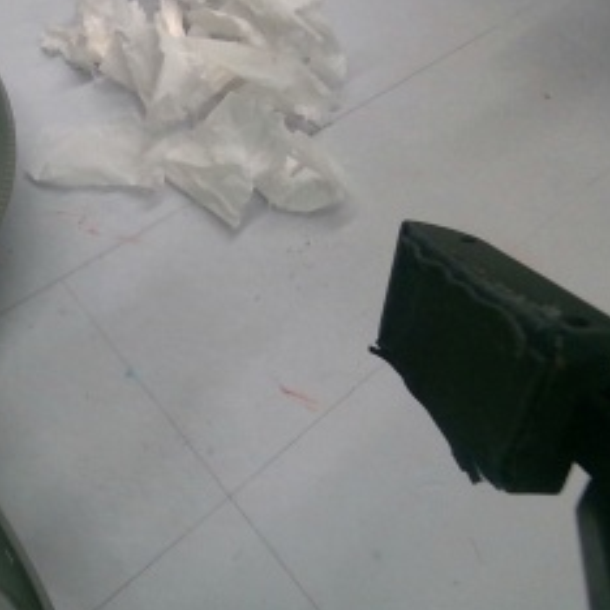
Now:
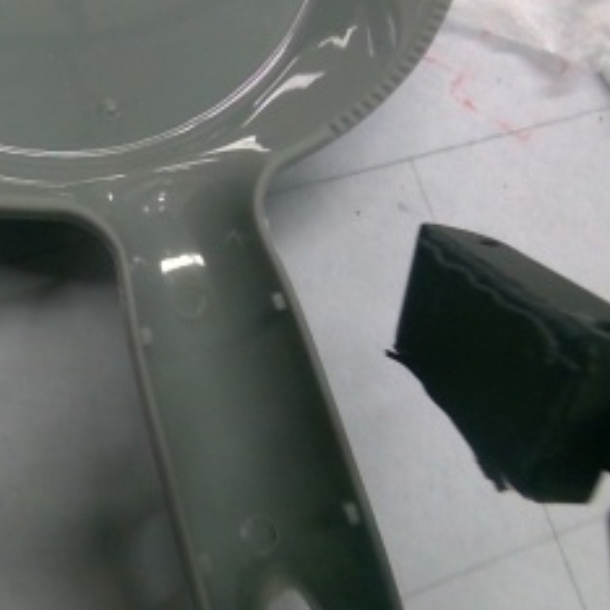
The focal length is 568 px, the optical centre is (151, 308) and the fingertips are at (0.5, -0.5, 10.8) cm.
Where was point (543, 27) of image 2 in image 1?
[124, 172]
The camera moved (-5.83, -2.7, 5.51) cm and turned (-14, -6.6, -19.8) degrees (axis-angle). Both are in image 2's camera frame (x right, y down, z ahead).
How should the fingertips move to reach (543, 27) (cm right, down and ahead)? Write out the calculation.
Match in image 1: (124, 172)
Lens distortion: small
With the camera's turn undone = (124, 172) rotated by (14, 6.6, 19.8) degrees = (267, 25)
Shift in x = 267 − 543 = -276 px
Pixels from centre = 267 − 151 = 116 px
Depth = (focal length × move right − pixels from centre × move ahead) / shift = (568 × (-5.83) − 116 × 5.51) / (-276) = (-3311.44 − 639.16) / (-276) = -3950.6 / (-276) = 14.3 cm
Right of the camera ≈ 10.0 cm
Down from the camera ≈ -7.2 cm
Offset = (right, down, depth) − fingertips = (10.0, -7.2, 14.3) − (0.5, -0.5, 10.8) = (9.5, -6.7, 3.5) cm
Between the fingers? no
